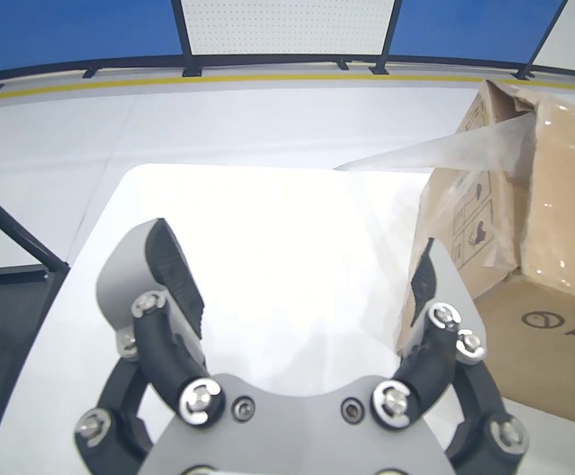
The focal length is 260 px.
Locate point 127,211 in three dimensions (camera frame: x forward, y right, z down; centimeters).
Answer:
(33.9, -20.8, -3.3)

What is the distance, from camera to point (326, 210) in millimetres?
349

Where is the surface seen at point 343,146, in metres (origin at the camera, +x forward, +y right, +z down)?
(1.402, 0.305, -0.500)

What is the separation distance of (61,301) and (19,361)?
28.6 centimetres

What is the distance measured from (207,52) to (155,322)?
2.250 m

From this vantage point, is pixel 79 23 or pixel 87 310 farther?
pixel 79 23

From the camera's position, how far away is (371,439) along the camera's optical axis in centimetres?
5.6

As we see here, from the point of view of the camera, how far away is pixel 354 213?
347 mm

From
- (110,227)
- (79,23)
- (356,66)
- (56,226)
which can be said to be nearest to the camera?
(110,227)

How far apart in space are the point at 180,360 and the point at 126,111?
196.3 centimetres

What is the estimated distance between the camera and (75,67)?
5.588 feet

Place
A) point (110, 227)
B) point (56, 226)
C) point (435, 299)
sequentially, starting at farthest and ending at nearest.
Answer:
point (56, 226), point (110, 227), point (435, 299)

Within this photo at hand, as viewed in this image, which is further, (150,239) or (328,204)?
(328,204)

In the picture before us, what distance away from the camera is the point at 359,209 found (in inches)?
13.78

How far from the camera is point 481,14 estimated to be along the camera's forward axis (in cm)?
171.2

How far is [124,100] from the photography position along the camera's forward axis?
164.1cm

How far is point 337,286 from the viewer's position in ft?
0.941

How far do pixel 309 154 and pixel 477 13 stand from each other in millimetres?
1825

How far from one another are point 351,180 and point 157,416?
1.143 ft

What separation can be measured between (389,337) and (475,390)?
197mm

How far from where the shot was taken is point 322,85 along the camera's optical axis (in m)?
1.803

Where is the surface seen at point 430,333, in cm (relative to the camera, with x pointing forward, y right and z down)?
(7.8, 4.4, 2.9)

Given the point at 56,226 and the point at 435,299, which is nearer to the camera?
the point at 435,299
